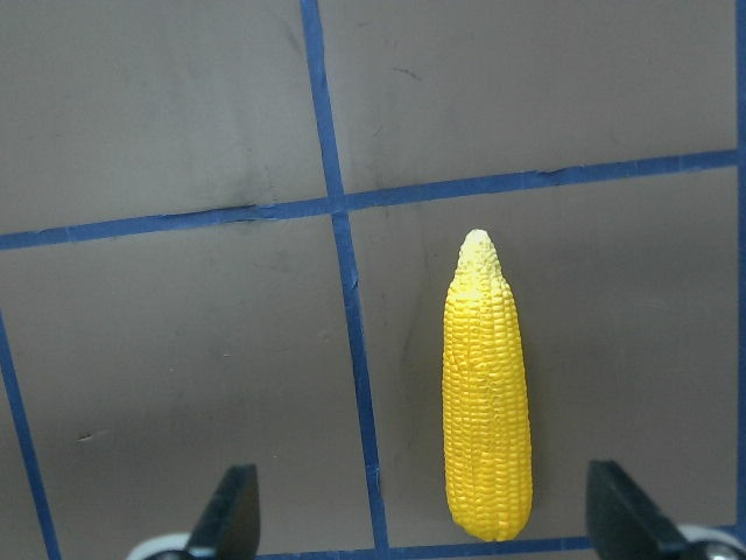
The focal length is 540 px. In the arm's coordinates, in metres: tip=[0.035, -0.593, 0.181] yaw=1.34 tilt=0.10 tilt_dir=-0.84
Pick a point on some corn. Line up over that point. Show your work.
Corn: pixel (486, 396)
Spot straight below the gripper: (411, 319)
Offset right in the picture ≈ 0.040 m
Offset up in the picture ≈ -0.032 m
Picture right, in the arm's axes = (cos(yaw), sin(yaw)) = (cos(1.34), sin(1.34)) = (0.229, 0.973)
Picture up, in the arm's axes = (-sin(yaw), cos(yaw)) = (-0.973, 0.229)
Move = offset right × picture right + offset up × picture up = 0.040 × (0.229, 0.973) + (-0.032) × (-0.973, 0.229) = (0.040, 0.032) m
Target = tip + move = (0.035, -0.593) + (0.040, 0.032) = (0.075, -0.561) m
Length of the move = √(0.040² + 0.032²) = 0.051 m
Already lined up (within 0.02 m)? 0.051 ≥ 0.02, so no
